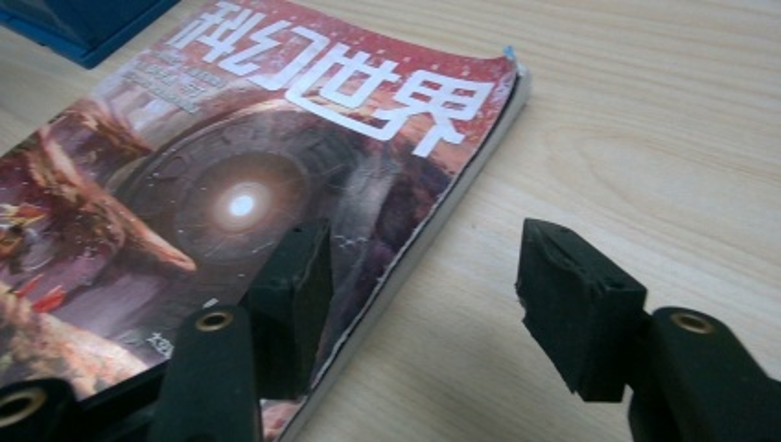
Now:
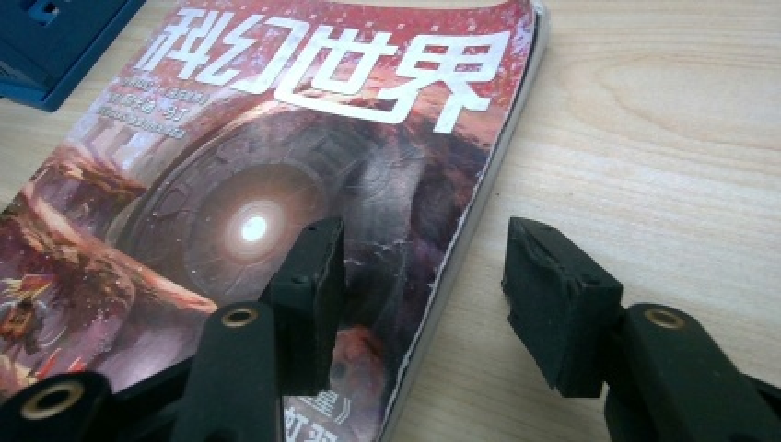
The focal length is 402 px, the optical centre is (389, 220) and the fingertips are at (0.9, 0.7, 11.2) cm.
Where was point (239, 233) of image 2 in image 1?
[228, 207]
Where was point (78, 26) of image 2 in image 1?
out of view
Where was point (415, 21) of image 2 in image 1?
[420, 57]
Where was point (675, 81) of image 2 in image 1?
[641, 162]
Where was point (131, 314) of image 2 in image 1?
[116, 257]
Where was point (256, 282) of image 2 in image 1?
[234, 251]
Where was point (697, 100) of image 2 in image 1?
[655, 182]
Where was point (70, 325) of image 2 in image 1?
[57, 255]
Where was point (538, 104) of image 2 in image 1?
[521, 155]
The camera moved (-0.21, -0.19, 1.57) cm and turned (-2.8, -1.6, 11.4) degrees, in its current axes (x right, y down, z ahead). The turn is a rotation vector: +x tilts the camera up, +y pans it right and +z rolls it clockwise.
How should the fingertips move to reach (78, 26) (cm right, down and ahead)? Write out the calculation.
Match in image 1: out of view, so can't triangulate
Depth by eye ≈ 19.9 cm
Right of the camera ≈ -15.6 cm
Down from the camera ≈ -9.7 cm
Offset = (right, down, depth) - fingertips = (-15.6, -9.7, 19.9) - (0.9, 0.7, 11.2) = (-16.5, -10.4, 8.7) cm
If I closed now, would that point be between the fingertips? no
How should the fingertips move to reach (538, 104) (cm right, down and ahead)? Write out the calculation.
Match in image 1: (521, 155)
Lens distortion: small, but there's too little parallax to triangulate reliably
Depth by eye ≈ 13.2 cm
Right of the camera = (x - centre x) * depth / focal length = (538 - 389) * 13.2 / 402 = 4.9 cm
Down from the camera = (y - centre y) * depth / focal length = (104 - 220) * 13.2 / 402 = -3.8 cm
Offset = (right, down, depth) - fingertips = (4.9, -3.8, 13.2) - (0.9, 0.7, 11.2) = (4.0, -4.5, 2.0) cm
If I closed now, would that point be between the fingertips? no
